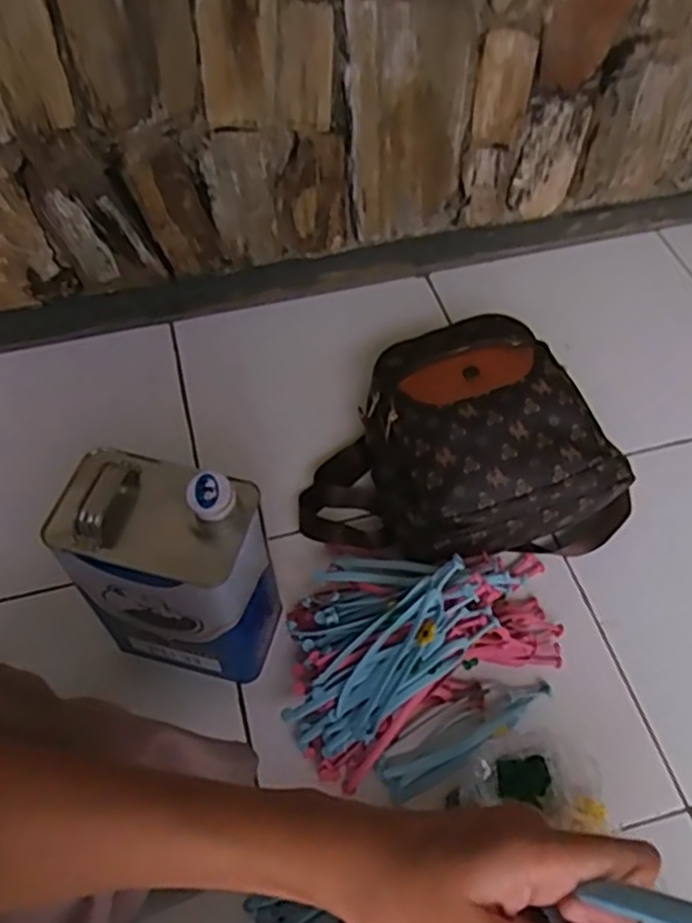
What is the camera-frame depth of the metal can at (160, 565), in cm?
71.0
